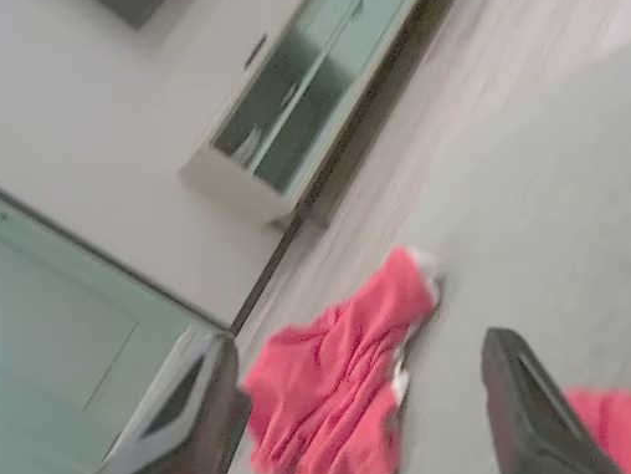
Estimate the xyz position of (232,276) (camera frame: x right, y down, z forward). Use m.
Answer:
(-0.323, 0.160, 2.430)

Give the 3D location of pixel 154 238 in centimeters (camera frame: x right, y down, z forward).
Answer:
(-59.7, 0.9, 233.2)

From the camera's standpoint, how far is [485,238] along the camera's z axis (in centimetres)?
40.9

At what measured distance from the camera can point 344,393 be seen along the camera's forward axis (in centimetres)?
39.5

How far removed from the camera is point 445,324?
1.276 ft

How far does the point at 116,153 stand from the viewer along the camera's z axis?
2314mm

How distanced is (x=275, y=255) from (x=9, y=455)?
5.725ft

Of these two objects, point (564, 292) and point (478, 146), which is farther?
point (478, 146)

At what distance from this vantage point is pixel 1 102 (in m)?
2.198

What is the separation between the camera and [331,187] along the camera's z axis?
97.36 inches

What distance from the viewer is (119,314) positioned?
10.579ft

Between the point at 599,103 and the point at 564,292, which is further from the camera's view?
the point at 599,103

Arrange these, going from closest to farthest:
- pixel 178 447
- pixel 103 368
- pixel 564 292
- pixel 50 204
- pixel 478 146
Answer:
pixel 178 447
pixel 564 292
pixel 478 146
pixel 50 204
pixel 103 368

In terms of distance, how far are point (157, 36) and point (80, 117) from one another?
428 mm

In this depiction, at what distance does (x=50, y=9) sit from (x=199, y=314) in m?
1.199

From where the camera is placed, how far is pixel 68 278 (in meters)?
3.095

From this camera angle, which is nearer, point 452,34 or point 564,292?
point 564,292

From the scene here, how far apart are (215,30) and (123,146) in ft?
1.947

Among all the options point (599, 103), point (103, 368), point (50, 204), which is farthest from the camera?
point (103, 368)

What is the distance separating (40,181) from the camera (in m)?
2.210

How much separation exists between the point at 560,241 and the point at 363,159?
201.6 cm

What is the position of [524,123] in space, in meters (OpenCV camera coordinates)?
(0.162, -0.087, 0.475)

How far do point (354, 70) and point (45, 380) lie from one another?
213.3cm
